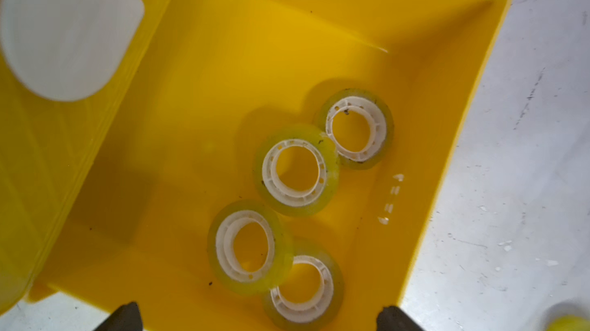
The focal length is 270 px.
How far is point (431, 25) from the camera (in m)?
0.14
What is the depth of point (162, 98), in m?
0.18
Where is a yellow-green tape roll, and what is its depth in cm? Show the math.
Pixel: (245, 213)
Opposite edges: (208, 247), (292, 247)
Apparent size = 292 - 208 = 84 px
Physical size ≈ 4.7 cm
Depth = focal length · physical size / apparent size = 270 · 4.7 / 84 = 15.1 cm
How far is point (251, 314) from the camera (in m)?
0.16
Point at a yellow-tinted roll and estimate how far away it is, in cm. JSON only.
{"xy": [297, 317], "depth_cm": 15.8}
